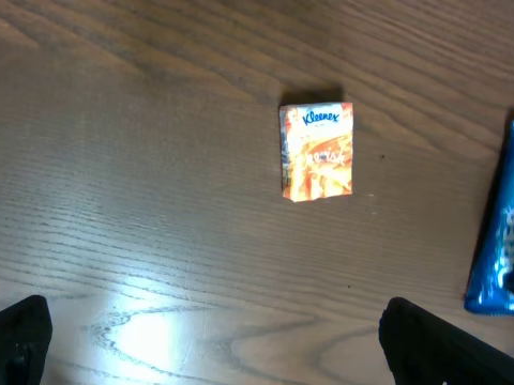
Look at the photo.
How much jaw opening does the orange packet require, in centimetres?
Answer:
Approximately 5.6 centimeters
